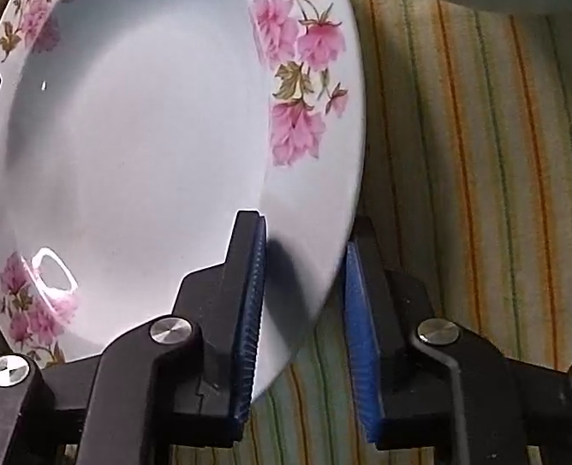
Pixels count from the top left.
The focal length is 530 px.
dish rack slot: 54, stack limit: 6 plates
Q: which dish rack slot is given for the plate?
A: slot 54
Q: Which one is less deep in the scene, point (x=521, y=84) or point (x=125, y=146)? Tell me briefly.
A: Closer: point (x=521, y=84)
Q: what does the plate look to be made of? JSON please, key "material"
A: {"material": "glazed ceramic"}
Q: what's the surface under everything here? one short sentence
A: It's a striped cloth with orange and green lines on a beige background.
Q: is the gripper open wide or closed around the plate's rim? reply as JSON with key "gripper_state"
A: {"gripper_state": "closed around the rim"}
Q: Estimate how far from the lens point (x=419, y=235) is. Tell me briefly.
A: Close to 15.0cm.
